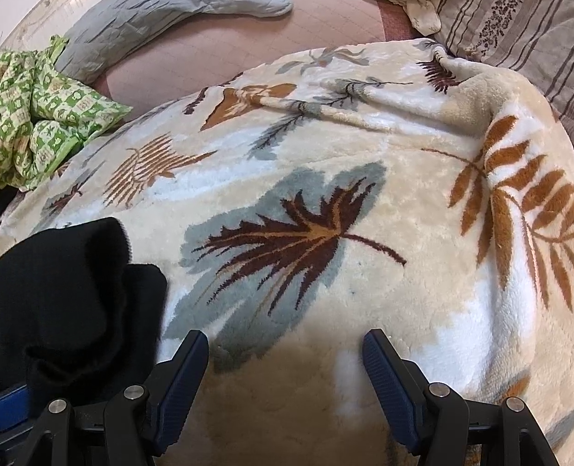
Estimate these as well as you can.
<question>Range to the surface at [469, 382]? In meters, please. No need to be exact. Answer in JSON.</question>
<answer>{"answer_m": 0.09}</answer>
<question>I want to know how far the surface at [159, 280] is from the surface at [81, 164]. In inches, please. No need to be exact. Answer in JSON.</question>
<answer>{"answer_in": 17}</answer>
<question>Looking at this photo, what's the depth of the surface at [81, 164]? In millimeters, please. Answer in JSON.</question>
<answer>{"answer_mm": 424}</answer>
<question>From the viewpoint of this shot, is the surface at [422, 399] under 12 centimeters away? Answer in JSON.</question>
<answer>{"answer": true}</answer>
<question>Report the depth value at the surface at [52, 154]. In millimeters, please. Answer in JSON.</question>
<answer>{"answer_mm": 430}</answer>
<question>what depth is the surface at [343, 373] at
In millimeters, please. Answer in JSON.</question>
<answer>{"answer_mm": 109}</answer>
